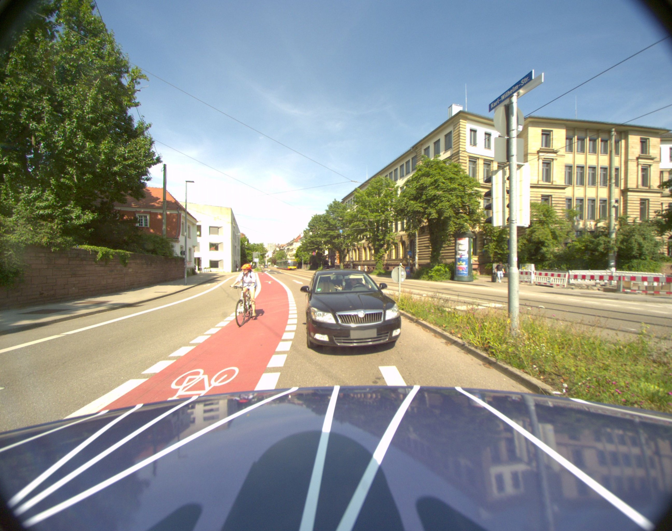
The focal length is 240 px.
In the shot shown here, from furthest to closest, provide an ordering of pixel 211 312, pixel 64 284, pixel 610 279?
1. pixel 610 279
2. pixel 64 284
3. pixel 211 312

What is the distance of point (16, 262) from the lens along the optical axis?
8.22 m

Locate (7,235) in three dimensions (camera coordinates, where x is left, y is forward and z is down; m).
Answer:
(12.27, 8.78, -1.23)

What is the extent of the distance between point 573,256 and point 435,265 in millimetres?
11355

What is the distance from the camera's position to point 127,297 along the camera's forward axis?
41.7 ft

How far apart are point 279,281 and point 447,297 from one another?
632 inches

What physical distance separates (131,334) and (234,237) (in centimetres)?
5269

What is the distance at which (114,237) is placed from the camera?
53.8ft

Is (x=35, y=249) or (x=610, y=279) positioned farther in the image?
(x=610, y=279)

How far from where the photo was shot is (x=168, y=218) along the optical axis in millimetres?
26972

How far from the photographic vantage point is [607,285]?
16.0 meters

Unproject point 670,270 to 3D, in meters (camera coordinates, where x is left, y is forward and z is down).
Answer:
(-26.66, 18.87, 0.22)

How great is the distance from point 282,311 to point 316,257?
67851 mm

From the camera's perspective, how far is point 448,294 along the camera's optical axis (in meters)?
13.1

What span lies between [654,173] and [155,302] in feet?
189

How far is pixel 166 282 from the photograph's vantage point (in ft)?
70.6

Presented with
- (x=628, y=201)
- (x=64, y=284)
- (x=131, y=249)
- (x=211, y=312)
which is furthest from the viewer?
(x=628, y=201)

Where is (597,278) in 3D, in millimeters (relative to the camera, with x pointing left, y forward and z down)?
(-15791, 14326, 595)

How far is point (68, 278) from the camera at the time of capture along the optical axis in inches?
415

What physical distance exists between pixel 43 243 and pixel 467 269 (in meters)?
26.1

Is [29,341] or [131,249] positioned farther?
[131,249]

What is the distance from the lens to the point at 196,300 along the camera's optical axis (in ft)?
40.5

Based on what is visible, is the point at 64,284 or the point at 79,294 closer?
the point at 64,284
